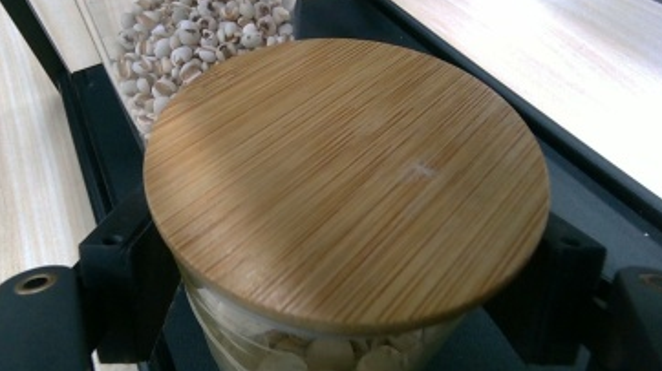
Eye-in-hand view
Input: Edge to edge, how wide is the bamboo lid @ [348, 183] in inches?
Output: The breadth of the bamboo lid @ [348, 183] is about 2.7 inches.
Input: Give the depth of the bamboo lid @ [348, 183] relative to the camera. (Unit: inches)
Output: The range from the camera to the bamboo lid @ [348, 183] is 2.7 inches.
